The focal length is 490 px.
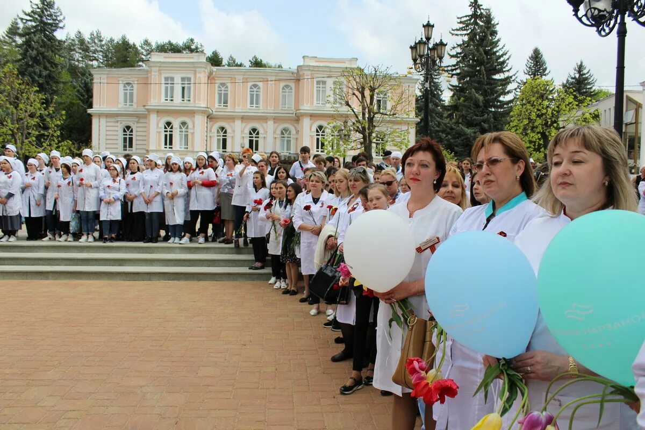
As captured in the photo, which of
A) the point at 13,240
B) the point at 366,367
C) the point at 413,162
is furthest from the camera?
the point at 13,240

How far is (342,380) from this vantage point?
5348mm

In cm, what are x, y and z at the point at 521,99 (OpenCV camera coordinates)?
(1260, -733, 3081)

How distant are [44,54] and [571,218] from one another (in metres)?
64.4

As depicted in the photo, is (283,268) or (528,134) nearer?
(283,268)

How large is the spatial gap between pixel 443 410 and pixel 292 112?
55338 millimetres

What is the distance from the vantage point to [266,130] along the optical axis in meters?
57.1

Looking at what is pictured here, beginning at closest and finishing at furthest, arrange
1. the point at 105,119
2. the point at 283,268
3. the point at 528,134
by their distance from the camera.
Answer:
1. the point at 283,268
2. the point at 528,134
3. the point at 105,119

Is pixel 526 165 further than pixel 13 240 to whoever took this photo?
No

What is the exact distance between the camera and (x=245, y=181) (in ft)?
38.7

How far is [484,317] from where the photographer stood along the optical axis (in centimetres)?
212

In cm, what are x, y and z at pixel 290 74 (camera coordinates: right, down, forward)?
(-370, -1619, 5631)

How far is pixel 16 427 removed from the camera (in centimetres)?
412

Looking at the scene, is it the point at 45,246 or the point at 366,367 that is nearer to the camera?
the point at 366,367

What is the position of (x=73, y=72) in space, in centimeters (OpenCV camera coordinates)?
(-4061, -2323, 7956)

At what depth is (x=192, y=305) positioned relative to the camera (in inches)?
336

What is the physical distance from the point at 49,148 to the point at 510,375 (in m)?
40.3

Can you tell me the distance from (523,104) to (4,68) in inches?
1375

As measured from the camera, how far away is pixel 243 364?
572cm

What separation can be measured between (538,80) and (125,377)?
31.2 metres

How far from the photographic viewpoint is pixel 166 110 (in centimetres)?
5466

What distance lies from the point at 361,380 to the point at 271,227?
5.31 meters

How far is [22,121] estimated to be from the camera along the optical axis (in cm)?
3294
